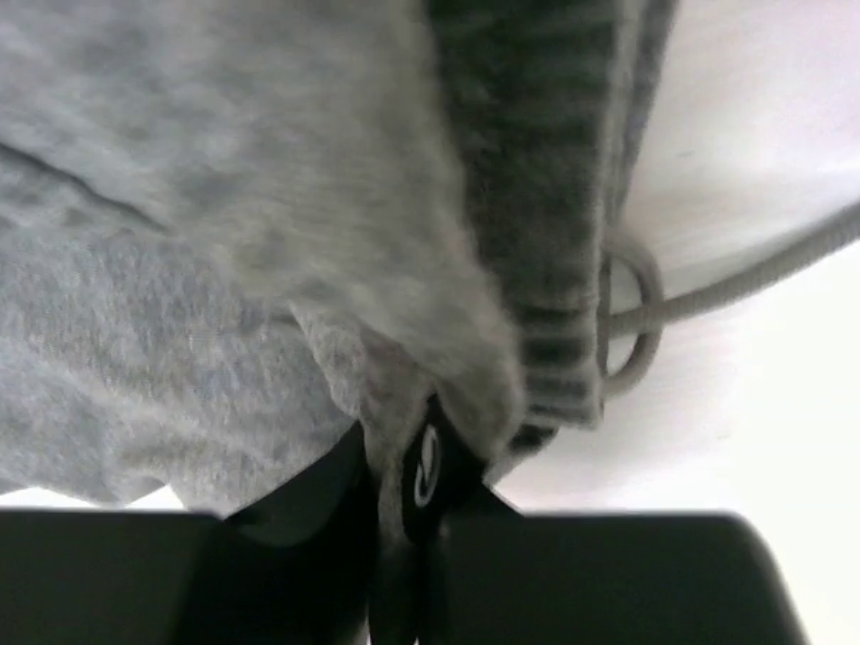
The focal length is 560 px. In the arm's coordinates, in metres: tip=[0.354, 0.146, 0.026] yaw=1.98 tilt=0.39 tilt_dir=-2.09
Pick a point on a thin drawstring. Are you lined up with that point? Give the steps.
Thin drawstring: pixel (853, 224)
Spot straight below the gripper: (407, 392)
Gap right in the picture ≈ 0.094 m
Gap up in the picture ≈ 0.055 m
Picture right, in the arm's axes = (cos(yaw), sin(yaw)) = (cos(1.98), sin(1.98)) = (-0.398, 0.917)
Picture up, in the arm's axes = (-sin(yaw), cos(yaw)) = (-0.917, -0.398)
Move = gap right · picture right + gap up · picture up = 0.094 · (-0.398, 0.917) + 0.055 · (-0.917, -0.398) = (-0.088, 0.064) m
Target = tip + move = (0.354, 0.146) + (-0.088, 0.064) = (0.266, 0.210) m
Distance to move = √((-0.088)² + 0.064²) = 0.109 m
Lined up (within 0.02 m)? 0.109 ≥ 0.02, so no
